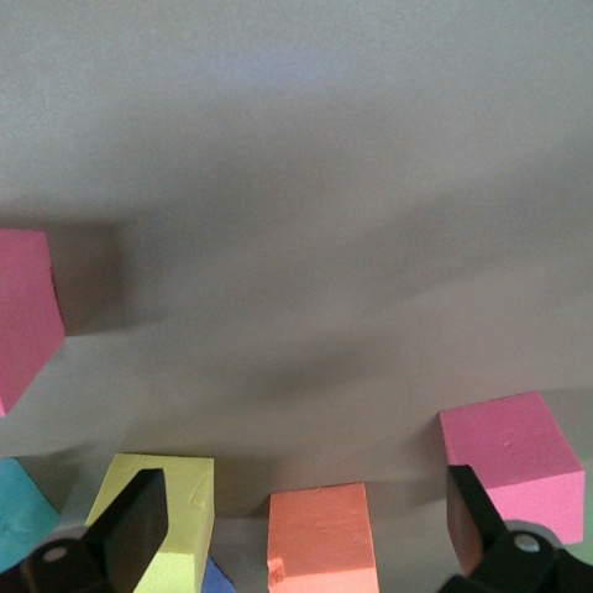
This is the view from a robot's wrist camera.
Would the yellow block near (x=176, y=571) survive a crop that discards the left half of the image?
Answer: No
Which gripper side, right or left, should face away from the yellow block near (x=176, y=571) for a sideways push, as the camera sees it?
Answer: Right
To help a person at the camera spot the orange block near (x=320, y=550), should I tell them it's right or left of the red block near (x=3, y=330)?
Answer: Right
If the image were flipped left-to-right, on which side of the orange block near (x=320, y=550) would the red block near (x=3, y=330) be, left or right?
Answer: Right
